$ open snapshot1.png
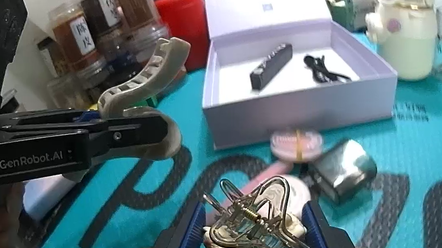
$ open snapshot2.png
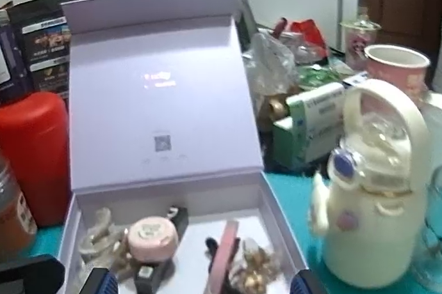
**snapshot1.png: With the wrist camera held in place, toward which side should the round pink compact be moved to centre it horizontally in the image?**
left

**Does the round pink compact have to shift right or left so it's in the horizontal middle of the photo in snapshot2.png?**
right

